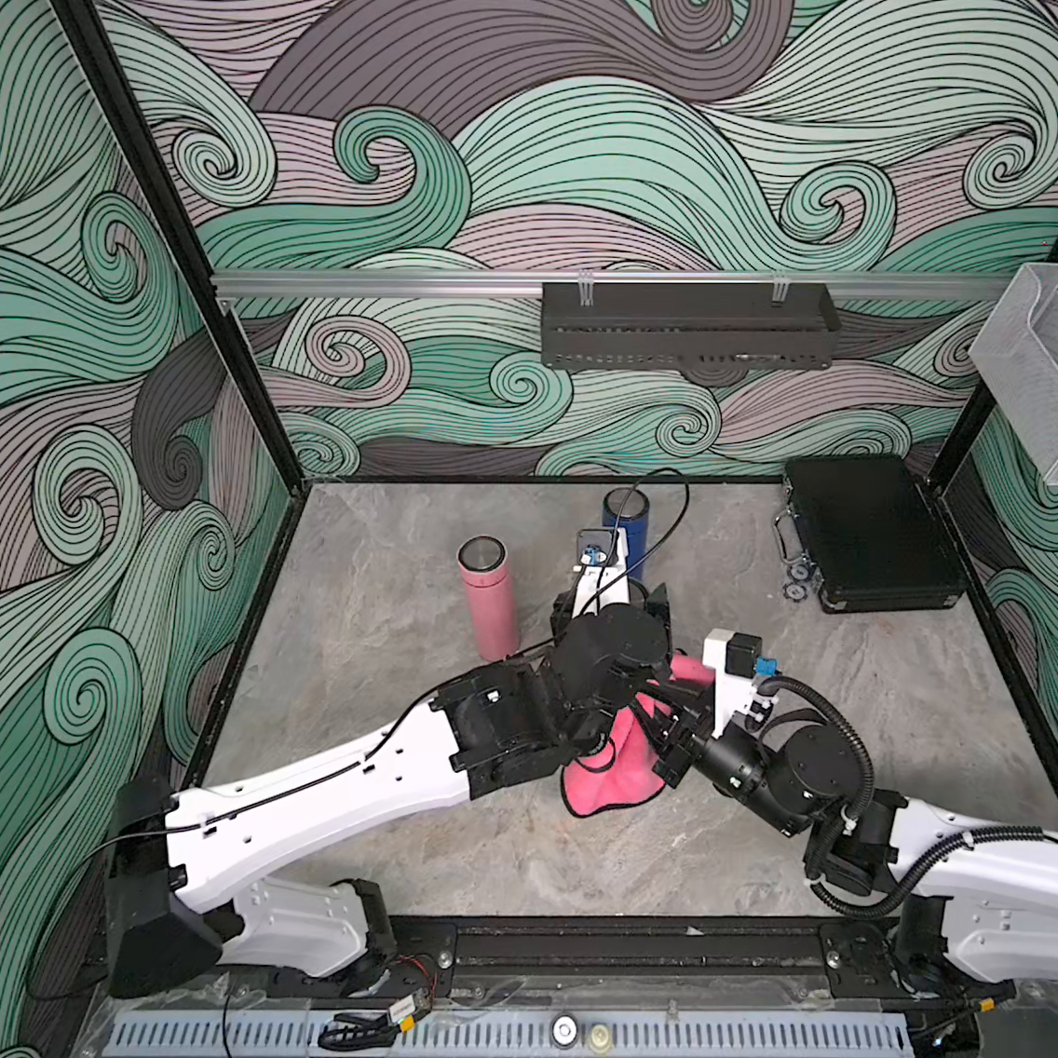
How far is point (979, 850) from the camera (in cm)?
51.2
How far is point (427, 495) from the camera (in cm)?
121.9
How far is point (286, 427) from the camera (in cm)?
118.5
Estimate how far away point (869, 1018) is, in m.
0.719
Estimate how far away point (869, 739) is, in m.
0.915
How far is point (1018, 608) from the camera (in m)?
1.065
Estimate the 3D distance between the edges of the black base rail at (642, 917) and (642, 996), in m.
0.075
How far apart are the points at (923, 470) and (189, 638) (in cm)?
126.7
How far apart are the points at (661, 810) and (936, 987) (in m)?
0.331
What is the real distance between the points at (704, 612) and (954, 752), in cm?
38.3
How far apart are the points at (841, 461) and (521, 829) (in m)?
0.837
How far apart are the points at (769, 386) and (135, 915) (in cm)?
105.3
